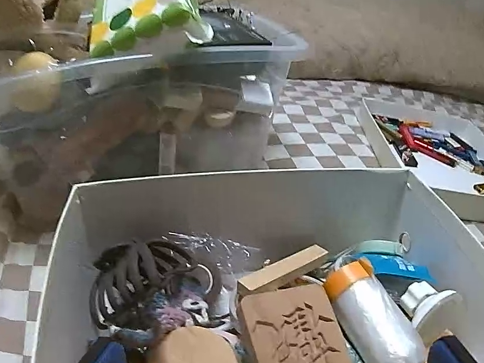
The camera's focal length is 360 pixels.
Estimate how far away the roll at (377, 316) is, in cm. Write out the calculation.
True size ≈ 3.9 cm
Edges: (348, 336), (396, 304)
Apparent size = √((396 − 348)² + (336 − 304)²) = 58 px
Depth = focal length × true size / apparent size = 360 × 3.9 / 58 = 24.2 cm
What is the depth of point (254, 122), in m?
0.419
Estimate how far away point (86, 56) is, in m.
0.275
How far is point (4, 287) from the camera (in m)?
0.290
